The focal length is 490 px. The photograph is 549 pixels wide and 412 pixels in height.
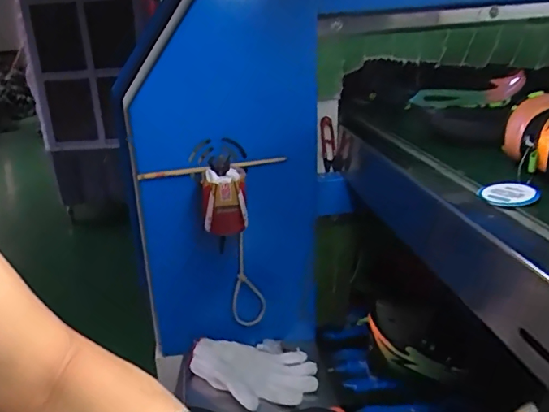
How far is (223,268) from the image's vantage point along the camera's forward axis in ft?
2.647

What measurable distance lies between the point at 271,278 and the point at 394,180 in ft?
1.340

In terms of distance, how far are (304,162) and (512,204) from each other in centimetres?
37.2

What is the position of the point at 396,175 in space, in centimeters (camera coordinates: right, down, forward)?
(13.6, -3.5, 57.0)

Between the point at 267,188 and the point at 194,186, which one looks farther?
the point at 267,188

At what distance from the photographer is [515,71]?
2.774 ft

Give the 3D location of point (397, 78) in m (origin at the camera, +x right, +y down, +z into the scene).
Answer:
(0.202, -0.211, 0.841)

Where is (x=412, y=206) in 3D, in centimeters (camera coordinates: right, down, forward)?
(15.0, 0.1, 55.9)

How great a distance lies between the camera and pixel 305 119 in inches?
30.44

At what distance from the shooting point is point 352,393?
0.823 meters

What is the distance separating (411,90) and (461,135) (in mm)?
240

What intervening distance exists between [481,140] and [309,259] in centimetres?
34.7

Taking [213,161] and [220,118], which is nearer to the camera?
[213,161]

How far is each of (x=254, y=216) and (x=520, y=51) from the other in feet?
1.648

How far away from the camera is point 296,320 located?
904 mm

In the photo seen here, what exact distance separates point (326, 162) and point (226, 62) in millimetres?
228

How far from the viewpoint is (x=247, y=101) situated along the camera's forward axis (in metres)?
0.793

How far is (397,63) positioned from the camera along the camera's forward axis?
80.5 cm

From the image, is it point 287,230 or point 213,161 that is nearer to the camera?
point 213,161

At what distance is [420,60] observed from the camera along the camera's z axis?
0.801 metres

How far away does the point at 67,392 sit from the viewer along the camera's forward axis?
0.300 meters
